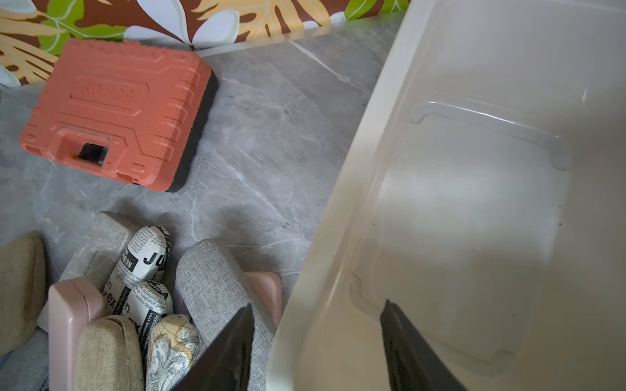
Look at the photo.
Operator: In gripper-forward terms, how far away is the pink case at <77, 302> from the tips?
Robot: 9.7 centimetres
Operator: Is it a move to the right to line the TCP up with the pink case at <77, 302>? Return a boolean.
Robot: False
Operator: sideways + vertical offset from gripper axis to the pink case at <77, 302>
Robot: 25.1 centimetres to the left, 11.2 centimetres down
